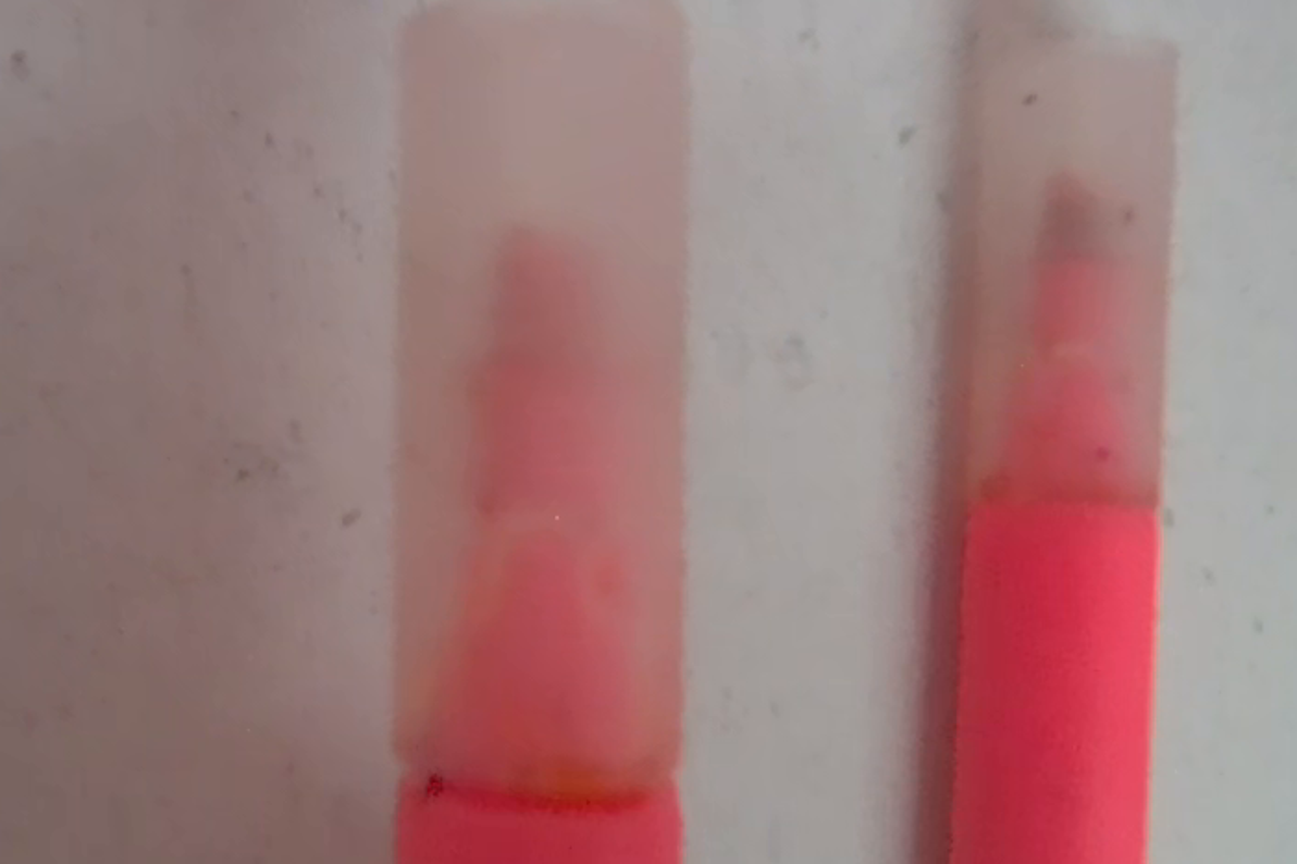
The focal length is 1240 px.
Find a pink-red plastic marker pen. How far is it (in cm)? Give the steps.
Position in the image: (1075, 104)
Opposite edges: (953, 793), (1145, 801)
Span in pixels = √((1145 - 953)² + (801 - 793)²) = 192 px
True span ≈ 1.5 cm
Distance from the camera = focal length · true span / span in pixels = 1240 · 1.5 / 192 = 9.7 cm
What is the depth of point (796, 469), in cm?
10.5
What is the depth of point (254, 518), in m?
0.10
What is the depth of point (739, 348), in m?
0.10
